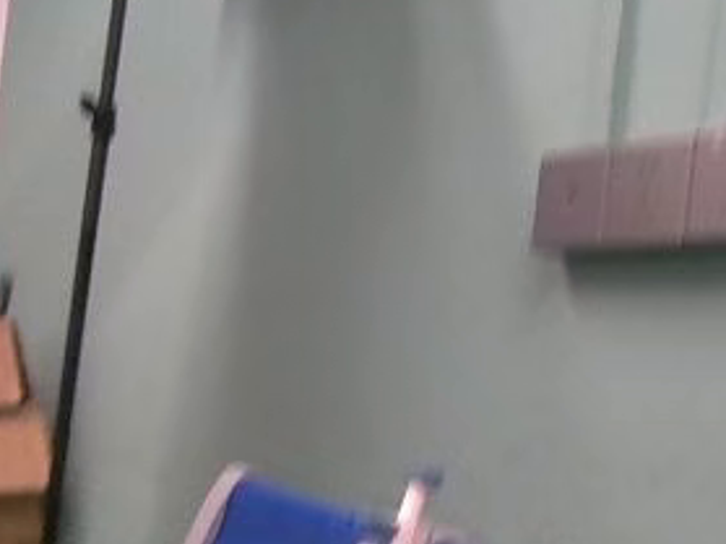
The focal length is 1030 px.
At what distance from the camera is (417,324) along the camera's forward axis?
1.135 m

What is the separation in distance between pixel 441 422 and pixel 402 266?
0.655ft

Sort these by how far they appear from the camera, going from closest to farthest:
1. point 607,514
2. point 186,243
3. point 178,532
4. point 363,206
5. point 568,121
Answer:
point 607,514, point 568,121, point 363,206, point 178,532, point 186,243

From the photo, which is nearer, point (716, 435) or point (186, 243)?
point (716, 435)

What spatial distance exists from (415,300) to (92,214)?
1.304 ft

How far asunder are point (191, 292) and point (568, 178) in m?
0.856

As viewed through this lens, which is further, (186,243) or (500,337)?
(186,243)

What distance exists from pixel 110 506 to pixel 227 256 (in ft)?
1.832

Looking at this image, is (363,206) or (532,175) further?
(363,206)

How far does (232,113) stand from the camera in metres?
1.610

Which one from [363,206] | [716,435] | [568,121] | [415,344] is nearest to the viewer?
[716,435]

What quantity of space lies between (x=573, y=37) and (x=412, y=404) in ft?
1.355

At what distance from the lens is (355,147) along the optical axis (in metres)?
1.306

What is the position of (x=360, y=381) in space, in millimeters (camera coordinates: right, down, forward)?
(-2, 130, 1212)

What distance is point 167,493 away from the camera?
63.69 inches

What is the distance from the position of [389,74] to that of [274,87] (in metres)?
0.293

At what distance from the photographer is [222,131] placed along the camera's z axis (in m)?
1.637

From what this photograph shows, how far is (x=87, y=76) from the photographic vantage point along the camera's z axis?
88.60 inches

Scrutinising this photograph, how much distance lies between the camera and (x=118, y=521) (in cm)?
176.5

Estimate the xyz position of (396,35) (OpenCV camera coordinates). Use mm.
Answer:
(43, -277, 1266)

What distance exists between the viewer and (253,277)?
4.842 feet

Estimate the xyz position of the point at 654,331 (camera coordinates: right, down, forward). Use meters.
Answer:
(0.247, 0.050, 0.854)

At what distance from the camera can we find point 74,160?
225.0cm
